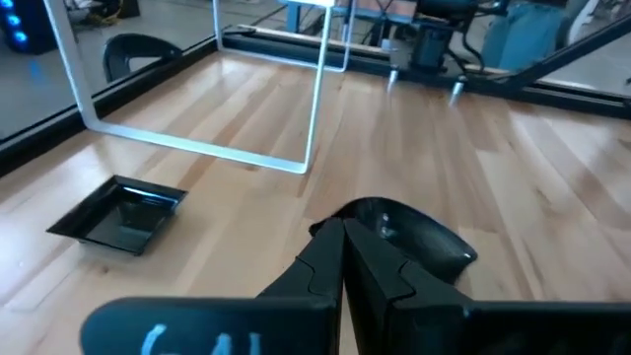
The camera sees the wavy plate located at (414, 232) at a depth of 0.222 metres.
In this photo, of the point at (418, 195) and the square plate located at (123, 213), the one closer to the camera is the square plate located at (123, 213).
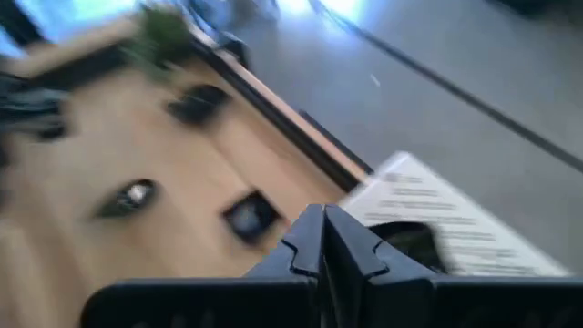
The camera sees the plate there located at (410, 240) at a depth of 0.192 metres.
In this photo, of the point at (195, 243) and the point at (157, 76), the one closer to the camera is the point at (195, 243).
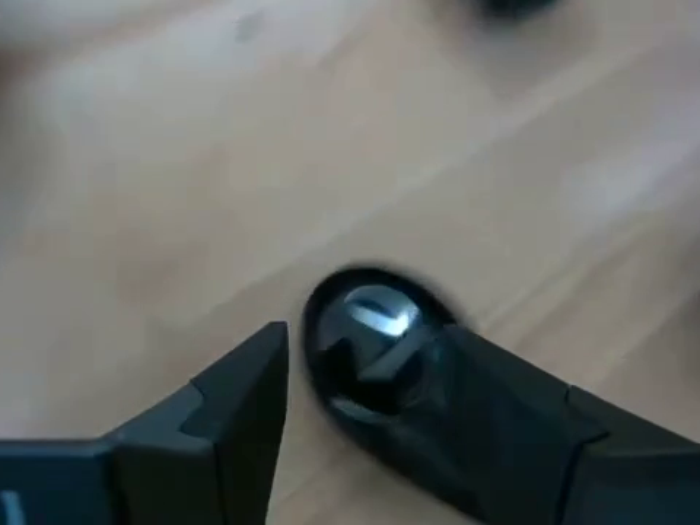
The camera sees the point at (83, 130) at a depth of 0.136 metres.
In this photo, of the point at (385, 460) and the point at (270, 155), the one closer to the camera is the point at (385, 460).
